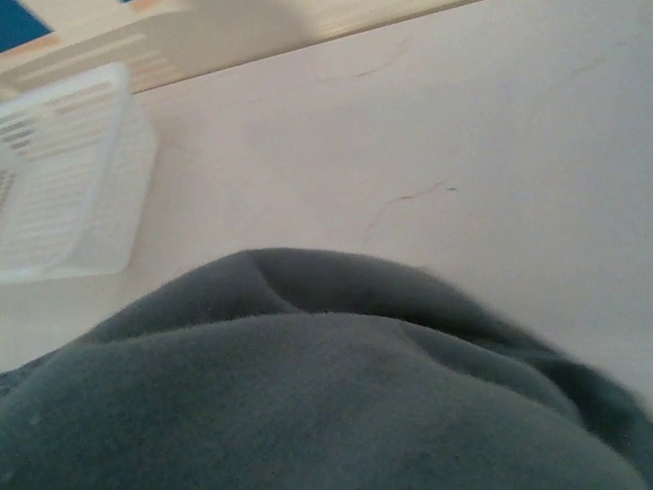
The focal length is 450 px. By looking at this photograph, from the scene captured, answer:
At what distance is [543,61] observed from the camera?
1.352 feet

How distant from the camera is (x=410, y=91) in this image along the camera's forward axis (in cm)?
45.9

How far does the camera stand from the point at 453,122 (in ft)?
1.391

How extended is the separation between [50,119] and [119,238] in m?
0.237

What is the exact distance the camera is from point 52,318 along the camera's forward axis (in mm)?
537

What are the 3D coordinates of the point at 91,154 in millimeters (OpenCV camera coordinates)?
(-335, -129, 619)

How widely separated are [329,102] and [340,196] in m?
0.124

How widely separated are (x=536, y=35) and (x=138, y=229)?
0.480 meters

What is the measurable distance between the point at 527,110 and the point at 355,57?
0.672ft

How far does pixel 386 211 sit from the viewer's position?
0.415m

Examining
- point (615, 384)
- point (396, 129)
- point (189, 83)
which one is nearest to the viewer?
point (615, 384)

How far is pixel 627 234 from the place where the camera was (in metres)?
0.329

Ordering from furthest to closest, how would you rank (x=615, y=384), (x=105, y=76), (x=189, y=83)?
(x=189, y=83), (x=105, y=76), (x=615, y=384)

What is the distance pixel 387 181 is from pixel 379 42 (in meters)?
0.184

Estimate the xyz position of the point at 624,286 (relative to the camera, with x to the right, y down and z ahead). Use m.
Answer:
(0.210, 0.030, 0.317)

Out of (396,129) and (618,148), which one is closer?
(618,148)

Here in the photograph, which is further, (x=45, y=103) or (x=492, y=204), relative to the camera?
(x=45, y=103)

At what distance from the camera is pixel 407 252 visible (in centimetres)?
39.0

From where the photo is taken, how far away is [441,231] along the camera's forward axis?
0.386m

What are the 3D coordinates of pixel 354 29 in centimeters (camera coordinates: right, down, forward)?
(3.3, -25.4, 52.5)

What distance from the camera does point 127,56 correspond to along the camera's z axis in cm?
59.1

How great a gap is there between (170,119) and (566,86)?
472 mm
